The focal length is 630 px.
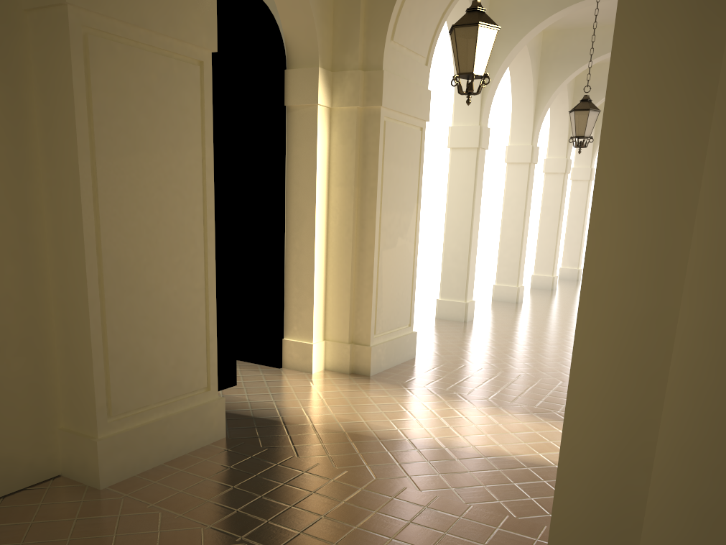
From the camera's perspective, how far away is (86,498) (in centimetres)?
476

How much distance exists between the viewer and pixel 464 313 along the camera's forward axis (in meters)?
13.6

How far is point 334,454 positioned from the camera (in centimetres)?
589

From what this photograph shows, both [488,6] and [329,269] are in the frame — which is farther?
[488,6]

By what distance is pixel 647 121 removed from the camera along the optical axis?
2.85m

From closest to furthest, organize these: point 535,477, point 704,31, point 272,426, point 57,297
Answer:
point 704,31
point 57,297
point 535,477
point 272,426

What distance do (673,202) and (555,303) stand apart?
1499cm

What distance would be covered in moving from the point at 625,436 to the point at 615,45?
1750 millimetres

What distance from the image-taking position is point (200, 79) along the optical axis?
5.79 m

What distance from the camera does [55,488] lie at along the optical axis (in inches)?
193

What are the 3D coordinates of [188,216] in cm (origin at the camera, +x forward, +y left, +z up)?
(570, 154, 49)

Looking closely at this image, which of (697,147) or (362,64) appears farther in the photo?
(362,64)

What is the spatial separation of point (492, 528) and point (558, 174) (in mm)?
16986

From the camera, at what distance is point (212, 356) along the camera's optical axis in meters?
6.05

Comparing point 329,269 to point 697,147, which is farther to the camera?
point 329,269

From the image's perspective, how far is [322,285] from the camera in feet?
29.3

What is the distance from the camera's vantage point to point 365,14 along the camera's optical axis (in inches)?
337

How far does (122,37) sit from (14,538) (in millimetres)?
3731

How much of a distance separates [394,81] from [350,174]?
130 cm

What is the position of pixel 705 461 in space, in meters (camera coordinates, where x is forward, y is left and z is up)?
(1.88, -1.06, -0.58)

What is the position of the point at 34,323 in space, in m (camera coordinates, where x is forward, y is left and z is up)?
(4.94, 2.58, -0.40)

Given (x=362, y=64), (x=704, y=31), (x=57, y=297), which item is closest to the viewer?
(x=704, y=31)

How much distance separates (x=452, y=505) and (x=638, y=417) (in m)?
2.40
